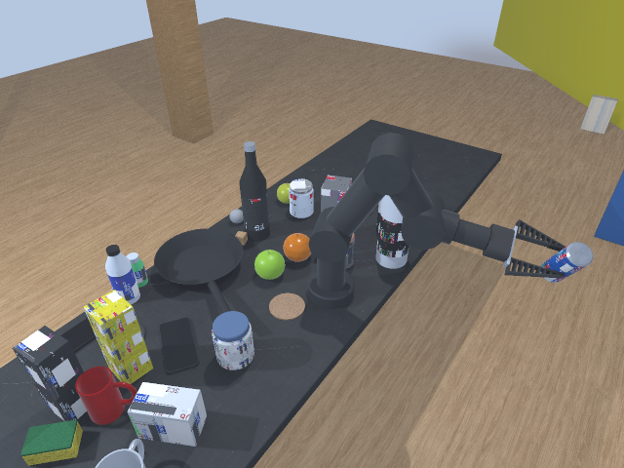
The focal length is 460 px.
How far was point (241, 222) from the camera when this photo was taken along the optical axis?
146.9 cm

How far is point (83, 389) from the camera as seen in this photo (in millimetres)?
908

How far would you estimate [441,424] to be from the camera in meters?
1.615

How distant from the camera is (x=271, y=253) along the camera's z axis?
1.227m

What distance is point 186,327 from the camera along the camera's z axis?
1.112 meters

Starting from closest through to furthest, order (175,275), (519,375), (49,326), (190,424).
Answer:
(190,424)
(175,275)
(519,375)
(49,326)

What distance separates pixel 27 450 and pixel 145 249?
1627 mm

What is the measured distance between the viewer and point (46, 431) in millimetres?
868

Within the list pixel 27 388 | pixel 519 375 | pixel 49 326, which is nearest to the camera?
pixel 27 388

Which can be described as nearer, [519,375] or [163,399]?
[163,399]

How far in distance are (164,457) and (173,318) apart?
13.98 inches

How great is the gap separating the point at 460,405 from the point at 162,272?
1.152 m

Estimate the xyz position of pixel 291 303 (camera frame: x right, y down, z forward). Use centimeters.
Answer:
(-5.3, 17.7, 117.9)

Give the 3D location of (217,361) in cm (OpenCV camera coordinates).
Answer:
(-20.8, 28.2, 102.9)

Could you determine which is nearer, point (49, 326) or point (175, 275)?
point (175, 275)

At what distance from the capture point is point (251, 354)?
1.023 meters

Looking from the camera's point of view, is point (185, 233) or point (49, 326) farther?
point (49, 326)

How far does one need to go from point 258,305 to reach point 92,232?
1710mm

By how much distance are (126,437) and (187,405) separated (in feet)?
0.524

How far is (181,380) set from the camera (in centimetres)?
100.2

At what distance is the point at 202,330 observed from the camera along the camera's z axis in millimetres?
1116

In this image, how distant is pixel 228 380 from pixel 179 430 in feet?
0.544

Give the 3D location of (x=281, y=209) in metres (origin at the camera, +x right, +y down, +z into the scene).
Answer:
(-0.101, -0.082, 1.530)
